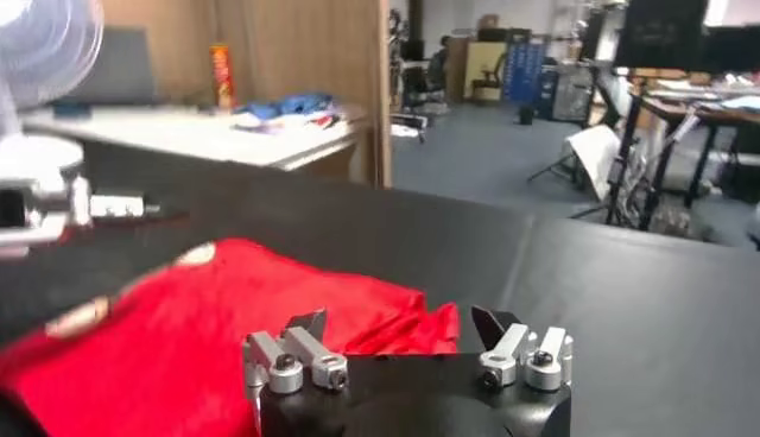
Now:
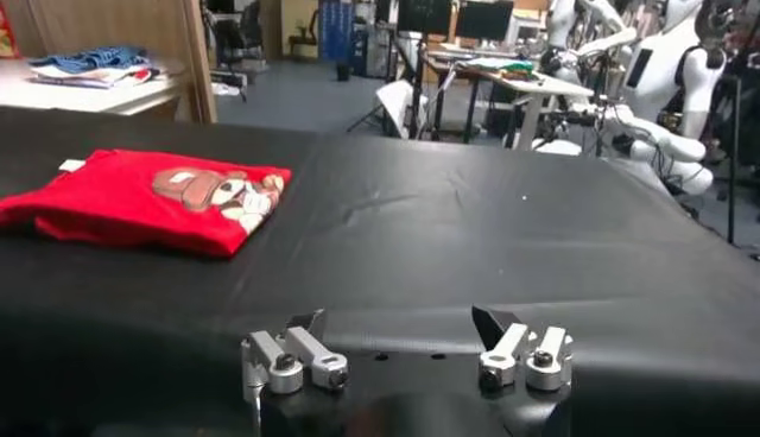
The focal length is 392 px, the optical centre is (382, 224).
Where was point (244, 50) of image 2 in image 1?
[427, 94]
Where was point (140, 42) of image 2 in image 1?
[331, 88]
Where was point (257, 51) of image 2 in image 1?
[439, 95]
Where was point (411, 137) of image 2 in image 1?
[613, 197]
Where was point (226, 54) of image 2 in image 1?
[410, 97]
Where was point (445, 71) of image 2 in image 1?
[679, 116]
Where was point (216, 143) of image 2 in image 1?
[382, 221]
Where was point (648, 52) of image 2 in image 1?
out of view
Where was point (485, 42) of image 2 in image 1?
[730, 76]
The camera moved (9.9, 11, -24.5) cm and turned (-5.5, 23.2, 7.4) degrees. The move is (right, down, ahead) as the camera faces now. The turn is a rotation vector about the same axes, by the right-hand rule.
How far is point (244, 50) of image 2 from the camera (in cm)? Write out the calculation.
Same point in image 1: (427, 94)
Lens distortion: small
Corrected for the turn = (427, 94) rotated by (5.5, -23.2, -7.4) degrees = (242, 49)
Shift in x = 242 - 244 = -2 px, too small to triangulate
Estimated depth ~ 552.5 cm
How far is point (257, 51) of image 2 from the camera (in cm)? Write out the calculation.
Same point in image 1: (439, 95)
Lens distortion: small
Corrected for the turn = (439, 95) rotated by (5.5, -23.2, -7.4) degrees = (255, 50)
Shift in x = 255 - 257 = -2 px, too small to triangulate
Estimated depth ~ 563.3 cm
